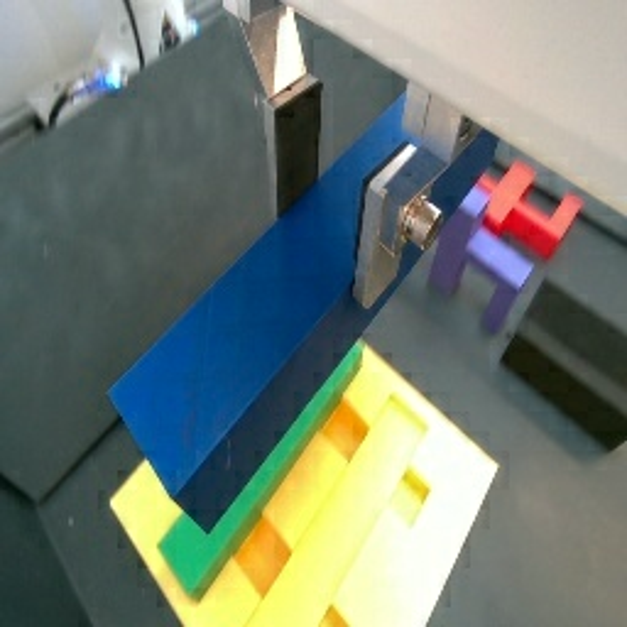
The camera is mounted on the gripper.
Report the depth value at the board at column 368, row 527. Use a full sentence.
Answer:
In camera coordinates, the board at column 368, row 527 has a depth of 30.8 cm.
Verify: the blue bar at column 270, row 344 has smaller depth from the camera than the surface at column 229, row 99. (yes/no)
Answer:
yes
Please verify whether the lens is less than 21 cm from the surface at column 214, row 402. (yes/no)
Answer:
yes
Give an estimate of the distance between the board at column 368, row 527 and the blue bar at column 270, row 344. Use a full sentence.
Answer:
Going straight from the board at column 368, row 527 to the blue bar at column 270, row 344 covers 21.7 cm.
